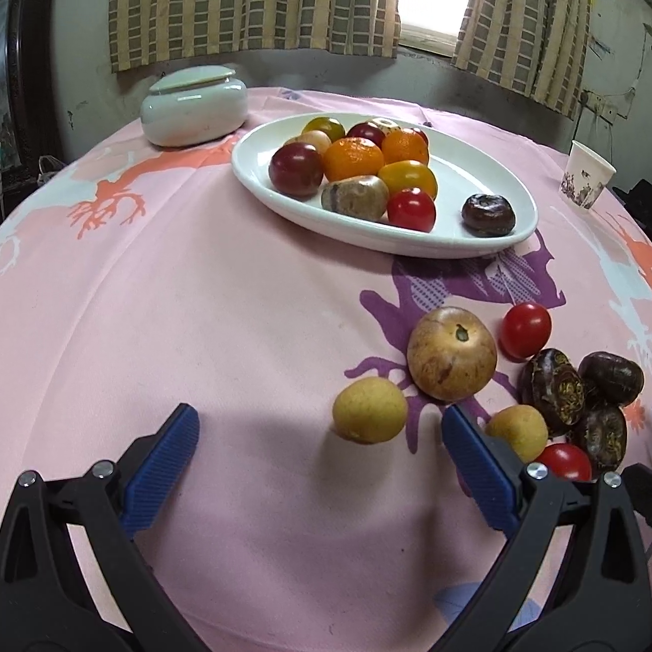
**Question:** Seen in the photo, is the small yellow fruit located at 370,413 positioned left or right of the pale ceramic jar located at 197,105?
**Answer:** Right

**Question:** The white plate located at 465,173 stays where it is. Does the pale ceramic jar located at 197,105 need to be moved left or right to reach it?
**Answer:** Right

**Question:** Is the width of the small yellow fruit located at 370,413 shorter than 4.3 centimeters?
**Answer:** Yes

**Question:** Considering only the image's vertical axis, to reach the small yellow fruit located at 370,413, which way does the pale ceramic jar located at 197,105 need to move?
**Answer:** Down

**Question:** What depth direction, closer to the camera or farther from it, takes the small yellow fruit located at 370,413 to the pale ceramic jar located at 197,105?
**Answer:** Farther

